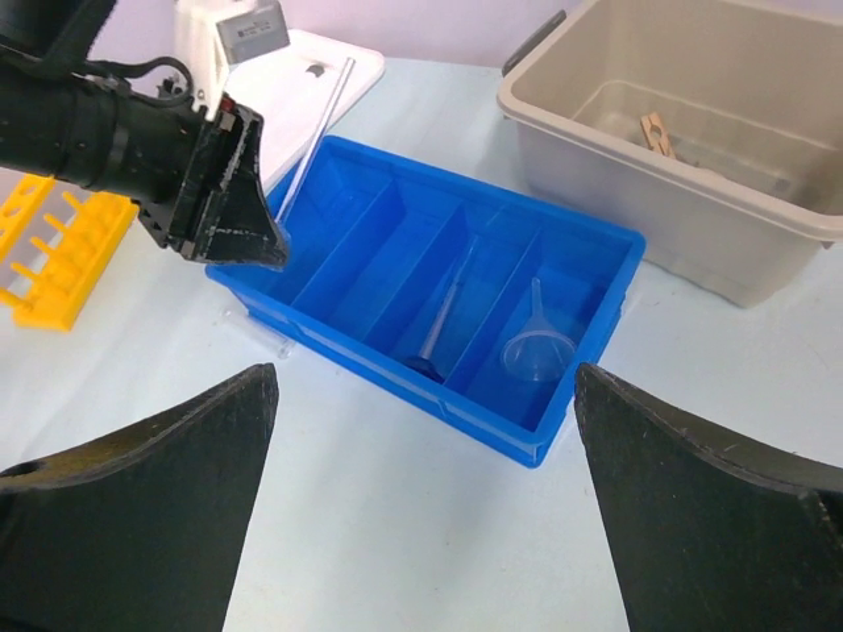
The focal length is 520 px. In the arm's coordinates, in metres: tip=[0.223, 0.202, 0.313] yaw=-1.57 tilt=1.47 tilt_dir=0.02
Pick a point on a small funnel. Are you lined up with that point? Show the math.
Small funnel: pixel (536, 356)
Where the gripper would land if lowered straight down: (510, 550)
Gap right in the picture ≈ 0.038 m
Gap up in the picture ≈ 0.145 m
Picture right, in the arm's axes = (cos(yaw), sin(yaw)) = (cos(-1.57), sin(-1.57)) = (0.001, -1.000)
Picture up, in the arm's axes = (-sin(yaw), cos(yaw)) = (1.000, 0.001)
Move = gap right × picture right + gap up × picture up = 0.038 × (0.001, -1.000) + 0.145 × (1.000, 0.001) = (0.145, -0.038) m
Goal = tip + move = (0.223, 0.202) + (0.145, -0.038) = (0.368, 0.164) m
Length of the move = √(0.145² + (-0.038)²) = 0.150 m
Lined up (within 0.02 m)? 0.150 ≥ 0.02, so no
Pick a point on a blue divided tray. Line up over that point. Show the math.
Blue divided tray: pixel (382, 224)
Where the gripper would land if lowered straight down: (510, 550)
Gap right in the picture ≈ -0.102 m
Gap up in the picture ≈ 0.315 m
Picture right, in the arm's axes = (cos(yaw), sin(yaw)) = (cos(-1.57), sin(-1.57)) = (0.001, -1.000)
Picture up, in the arm's axes = (-sin(yaw), cos(yaw)) = (1.000, 0.001)
Move = gap right × picture right + gap up × picture up = -0.102 × (0.001, -1.000) + 0.315 × (1.000, 0.001) = (0.315, 0.102) m
Goal = tip + move = (0.223, 0.202) + (0.315, 0.102) = (0.538, 0.304) m
Length of the move = √(0.315² + 0.102²) = 0.331 m
Already lined up (within 0.02 m)? 0.331 ≥ 0.02, so no
